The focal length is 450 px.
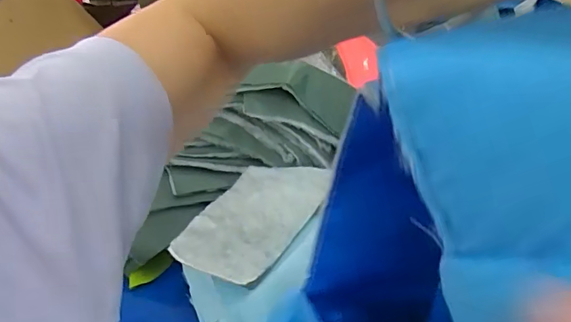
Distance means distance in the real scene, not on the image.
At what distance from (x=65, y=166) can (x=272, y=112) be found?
0.536m

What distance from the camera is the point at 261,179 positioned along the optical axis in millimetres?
678

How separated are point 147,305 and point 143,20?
515mm

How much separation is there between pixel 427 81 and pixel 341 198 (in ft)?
0.574

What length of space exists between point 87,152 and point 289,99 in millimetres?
533

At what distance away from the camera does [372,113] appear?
0.278m

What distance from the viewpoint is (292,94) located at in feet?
2.356

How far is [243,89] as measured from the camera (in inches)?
27.99

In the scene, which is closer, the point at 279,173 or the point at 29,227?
the point at 29,227

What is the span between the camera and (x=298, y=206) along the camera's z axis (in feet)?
2.064

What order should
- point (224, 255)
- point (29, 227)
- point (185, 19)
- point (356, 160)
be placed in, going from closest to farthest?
1. point (29, 227)
2. point (185, 19)
3. point (356, 160)
4. point (224, 255)

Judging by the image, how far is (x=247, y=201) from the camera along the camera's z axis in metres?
0.642

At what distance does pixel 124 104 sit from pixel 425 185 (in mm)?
153

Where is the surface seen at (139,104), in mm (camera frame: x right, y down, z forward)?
(-76, -30, 233)

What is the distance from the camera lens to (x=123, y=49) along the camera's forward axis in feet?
0.760

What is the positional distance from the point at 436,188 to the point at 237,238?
463 millimetres

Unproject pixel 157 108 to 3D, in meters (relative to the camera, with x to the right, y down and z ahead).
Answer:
(-0.069, -0.028, 0.241)

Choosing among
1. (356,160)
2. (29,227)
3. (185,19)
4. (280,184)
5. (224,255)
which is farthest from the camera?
(280,184)

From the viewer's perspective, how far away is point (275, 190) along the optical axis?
65.7 cm

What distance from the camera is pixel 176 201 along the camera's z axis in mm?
654

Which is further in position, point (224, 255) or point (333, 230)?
point (224, 255)

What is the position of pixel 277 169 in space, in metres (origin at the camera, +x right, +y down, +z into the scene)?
(-0.013, 0.013, 0.692)

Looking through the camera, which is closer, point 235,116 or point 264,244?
point 264,244
